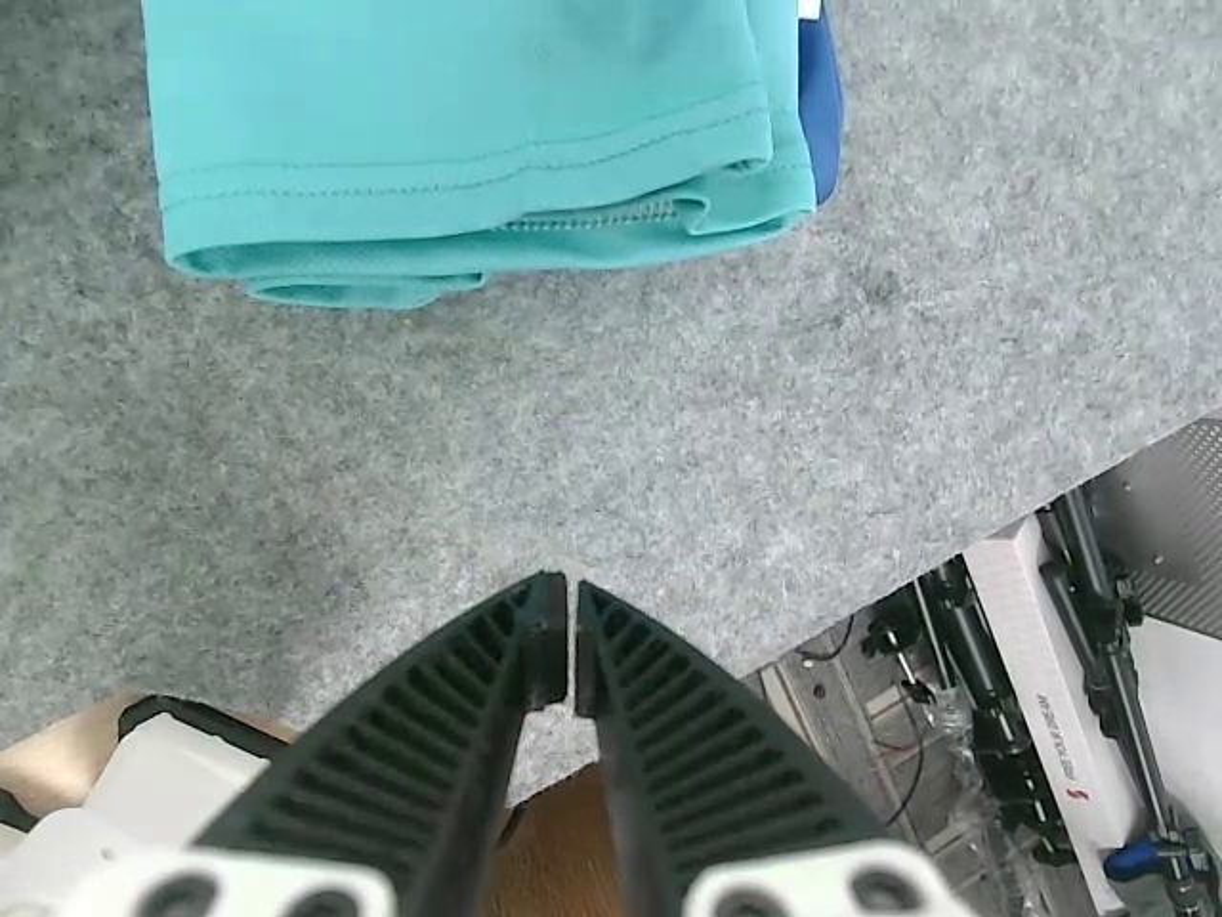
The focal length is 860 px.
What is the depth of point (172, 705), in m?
0.252
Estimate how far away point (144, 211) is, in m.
0.232
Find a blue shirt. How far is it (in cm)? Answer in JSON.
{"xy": [821, 113], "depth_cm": 22.2}
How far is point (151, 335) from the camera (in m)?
0.238
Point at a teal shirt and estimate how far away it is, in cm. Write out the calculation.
Pixel: (478, 132)
Edge pixels: (155, 154), (839, 154)
Size in the image = 839 - 155 = 684 px
Real size ~ 16.3 cm
Distance = focal length * real size / size in the image = 860 * 16.3 / 684 = 20.5 cm
